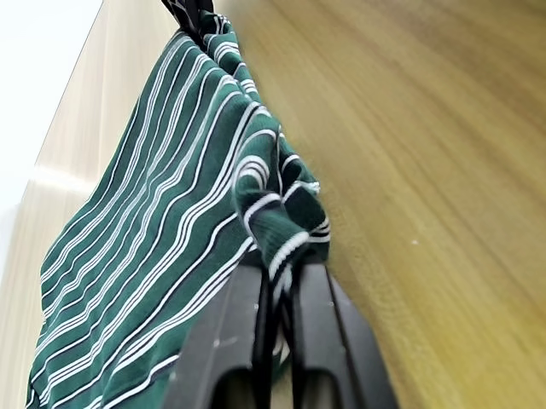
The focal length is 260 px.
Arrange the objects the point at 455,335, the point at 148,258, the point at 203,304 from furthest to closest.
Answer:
the point at 148,258, the point at 203,304, the point at 455,335

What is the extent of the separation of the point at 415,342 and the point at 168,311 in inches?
4.50

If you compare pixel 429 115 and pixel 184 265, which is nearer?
pixel 429 115

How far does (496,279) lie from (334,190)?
0.216 ft

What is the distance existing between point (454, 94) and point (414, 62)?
0.025 m

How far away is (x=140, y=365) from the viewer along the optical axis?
0.135m

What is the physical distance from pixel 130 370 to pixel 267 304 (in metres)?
0.119

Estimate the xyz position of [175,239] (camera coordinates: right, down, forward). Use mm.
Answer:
(-58, 11, 146)

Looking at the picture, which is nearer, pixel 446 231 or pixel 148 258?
pixel 446 231

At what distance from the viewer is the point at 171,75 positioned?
0.728 ft

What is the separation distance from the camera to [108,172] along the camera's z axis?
0.850ft

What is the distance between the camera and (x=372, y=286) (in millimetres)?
99

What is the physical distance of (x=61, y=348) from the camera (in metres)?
0.213

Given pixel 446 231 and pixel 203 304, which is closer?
pixel 446 231

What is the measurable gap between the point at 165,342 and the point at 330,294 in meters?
0.104

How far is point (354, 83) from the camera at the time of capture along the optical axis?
0.130 m

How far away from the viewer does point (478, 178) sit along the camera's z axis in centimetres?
8.7

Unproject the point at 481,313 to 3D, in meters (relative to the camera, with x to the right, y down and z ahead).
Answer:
(0.062, 0.029, 0.079)

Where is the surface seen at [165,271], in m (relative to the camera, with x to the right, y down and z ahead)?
(-0.062, 0.029, 0.144)

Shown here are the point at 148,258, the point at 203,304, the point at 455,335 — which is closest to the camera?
the point at 455,335

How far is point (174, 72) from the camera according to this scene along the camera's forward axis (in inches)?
8.57

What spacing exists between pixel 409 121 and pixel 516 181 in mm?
44

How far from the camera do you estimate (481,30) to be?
9.7cm
